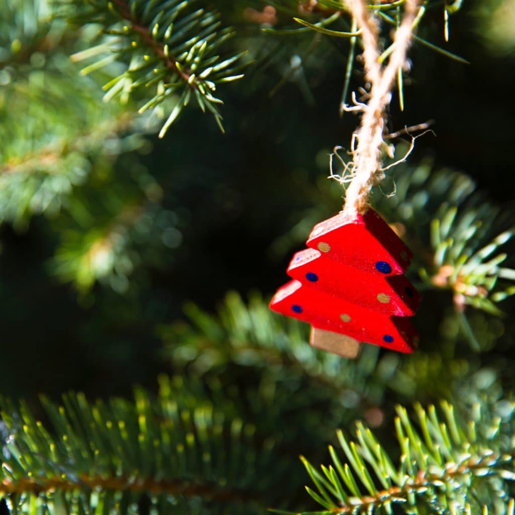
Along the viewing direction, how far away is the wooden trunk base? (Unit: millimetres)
245 millimetres
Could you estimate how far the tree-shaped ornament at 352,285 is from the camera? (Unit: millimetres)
222 millimetres
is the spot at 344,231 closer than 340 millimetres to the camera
yes
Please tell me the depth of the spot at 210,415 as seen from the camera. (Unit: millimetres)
270 millimetres
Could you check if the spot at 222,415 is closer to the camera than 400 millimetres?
yes
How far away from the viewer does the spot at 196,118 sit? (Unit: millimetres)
296 millimetres
